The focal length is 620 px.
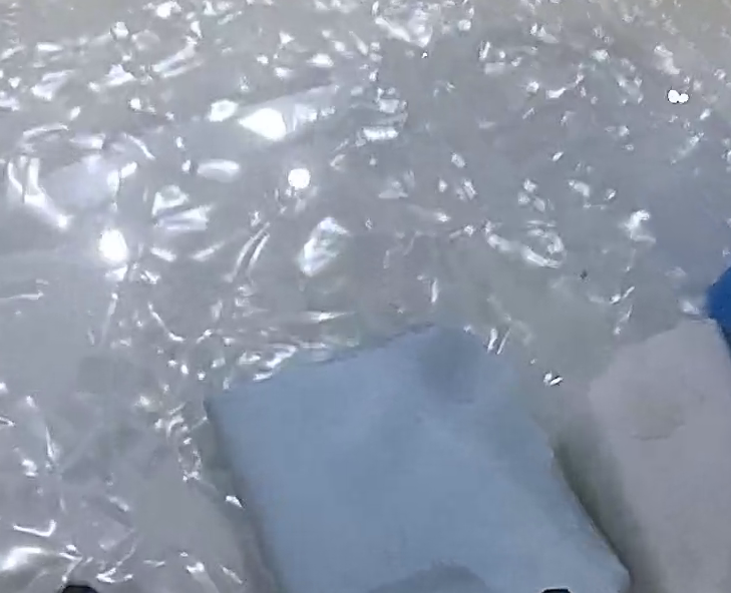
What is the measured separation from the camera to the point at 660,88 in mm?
238

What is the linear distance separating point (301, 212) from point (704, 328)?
11.2cm

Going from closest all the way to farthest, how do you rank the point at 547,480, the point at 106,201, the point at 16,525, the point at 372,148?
the point at 16,525 → the point at 547,480 → the point at 106,201 → the point at 372,148

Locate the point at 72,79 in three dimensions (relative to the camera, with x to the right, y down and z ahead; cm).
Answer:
(-9.0, -7.4, 17.4)

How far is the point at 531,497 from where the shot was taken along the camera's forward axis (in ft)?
0.415

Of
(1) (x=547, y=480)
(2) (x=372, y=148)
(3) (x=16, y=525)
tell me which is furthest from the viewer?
(2) (x=372, y=148)

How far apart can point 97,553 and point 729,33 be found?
403mm

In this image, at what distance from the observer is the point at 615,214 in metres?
0.189

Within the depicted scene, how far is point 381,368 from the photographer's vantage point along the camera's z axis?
0.138 meters

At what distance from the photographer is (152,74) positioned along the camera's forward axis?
18.0cm

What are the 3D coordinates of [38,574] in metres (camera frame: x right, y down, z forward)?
(-0.068, 0.056, 0.105)

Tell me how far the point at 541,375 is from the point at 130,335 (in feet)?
0.334

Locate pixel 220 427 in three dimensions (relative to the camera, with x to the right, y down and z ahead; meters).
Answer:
(-0.031, 0.027, 0.124)

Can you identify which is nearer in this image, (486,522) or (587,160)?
(486,522)

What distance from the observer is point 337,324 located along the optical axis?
148 millimetres

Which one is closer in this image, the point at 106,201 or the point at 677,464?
the point at 677,464

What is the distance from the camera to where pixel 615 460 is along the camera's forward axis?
126 millimetres

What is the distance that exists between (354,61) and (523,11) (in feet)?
0.312

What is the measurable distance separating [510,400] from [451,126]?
9.3cm

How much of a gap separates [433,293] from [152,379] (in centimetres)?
7.3

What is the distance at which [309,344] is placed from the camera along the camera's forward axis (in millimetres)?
144

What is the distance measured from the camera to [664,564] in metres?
0.115

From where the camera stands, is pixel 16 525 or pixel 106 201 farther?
pixel 106 201
